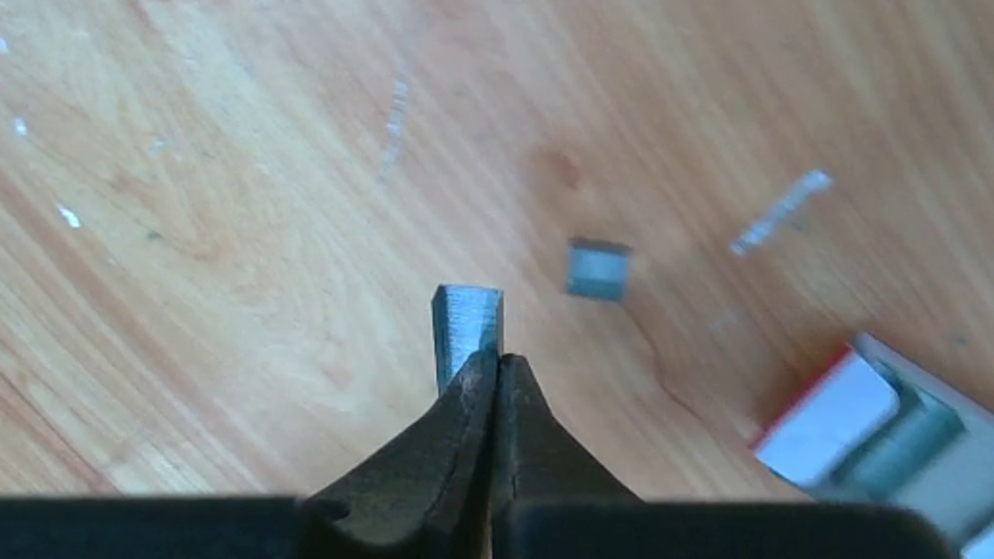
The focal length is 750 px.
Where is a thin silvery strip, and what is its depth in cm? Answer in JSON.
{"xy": [779, 210], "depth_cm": 16.5}
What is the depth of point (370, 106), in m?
0.17
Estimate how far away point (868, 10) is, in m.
0.14
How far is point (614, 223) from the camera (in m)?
0.17
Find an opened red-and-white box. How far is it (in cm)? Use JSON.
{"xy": [939, 467], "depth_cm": 17.6}
